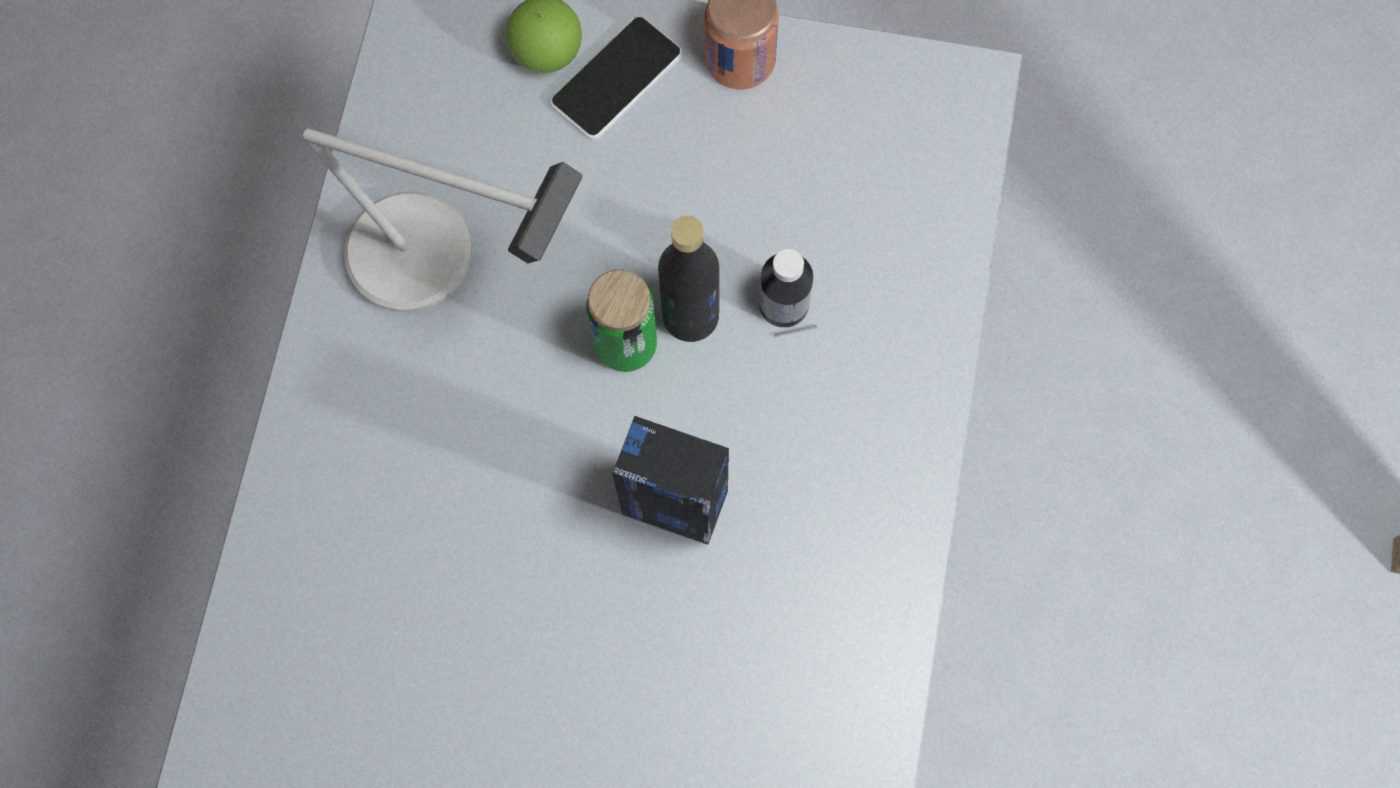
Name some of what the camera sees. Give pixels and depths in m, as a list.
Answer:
- box (671, 479): 1.518 m
- bottle (689, 282): 1.589 m

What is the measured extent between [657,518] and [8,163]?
1591 millimetres

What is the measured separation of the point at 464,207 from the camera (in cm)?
178.5

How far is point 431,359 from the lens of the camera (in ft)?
5.69

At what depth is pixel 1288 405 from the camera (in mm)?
2550

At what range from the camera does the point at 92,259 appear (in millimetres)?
2641

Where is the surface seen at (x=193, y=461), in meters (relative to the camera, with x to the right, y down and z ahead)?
(-0.778, 0.104, 2.541)

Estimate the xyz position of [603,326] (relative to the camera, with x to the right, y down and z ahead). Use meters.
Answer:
(-0.094, -0.066, 1.606)

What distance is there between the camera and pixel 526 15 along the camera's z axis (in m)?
1.77

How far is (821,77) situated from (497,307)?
0.44 m

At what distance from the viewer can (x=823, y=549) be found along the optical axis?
1.67 meters

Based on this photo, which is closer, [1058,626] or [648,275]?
[648,275]

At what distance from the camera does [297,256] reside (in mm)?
2639

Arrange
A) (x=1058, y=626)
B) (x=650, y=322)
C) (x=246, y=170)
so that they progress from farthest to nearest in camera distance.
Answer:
(x=246, y=170) > (x=1058, y=626) > (x=650, y=322)

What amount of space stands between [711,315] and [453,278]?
0.28 meters

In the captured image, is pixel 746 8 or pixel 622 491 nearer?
pixel 622 491

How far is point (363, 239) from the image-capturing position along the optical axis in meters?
1.76

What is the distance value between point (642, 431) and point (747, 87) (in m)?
0.48
